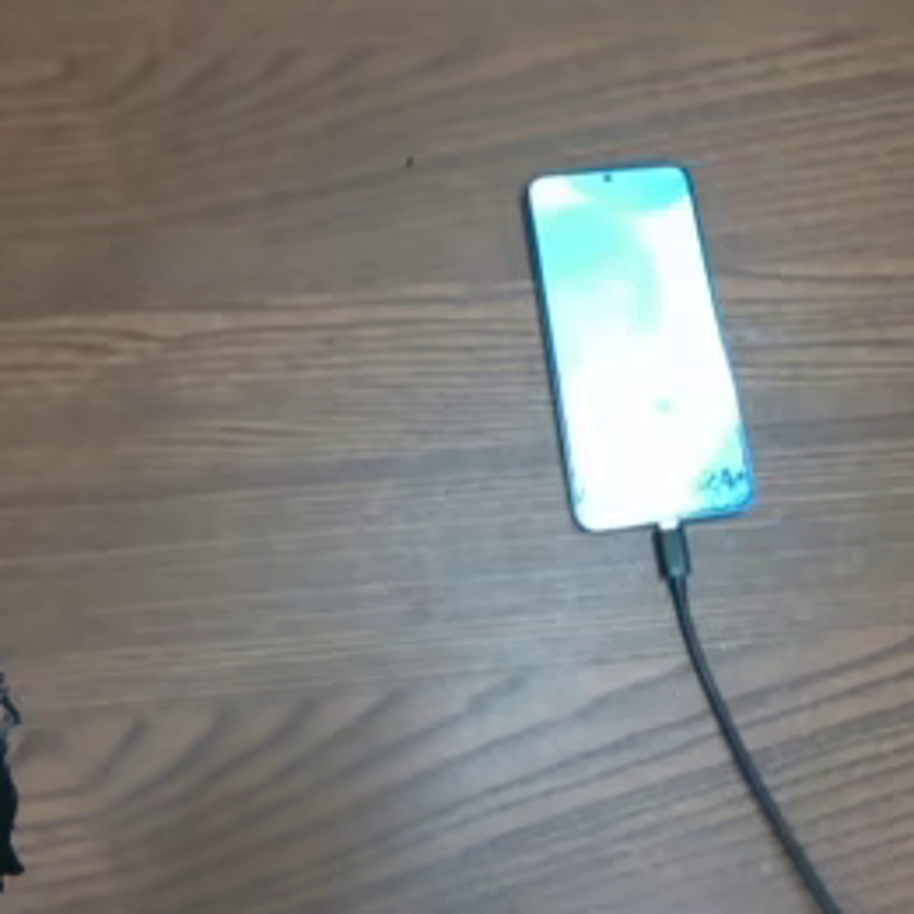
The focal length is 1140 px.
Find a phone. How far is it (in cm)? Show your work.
Pixel: (632, 313)
Edge pixels: (612, 171), (667, 524)
Span in the image = sqrt((667 - 612)^2 + (524 - 171)^2) = 357 px
Physical span: about 15.7 cm
Depth = focal length * physical span / span in the image = 1140 * 15.7 / 357 = 50.1 cm
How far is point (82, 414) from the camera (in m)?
0.453
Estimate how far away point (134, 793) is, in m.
0.413
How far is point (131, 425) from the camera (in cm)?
45.5
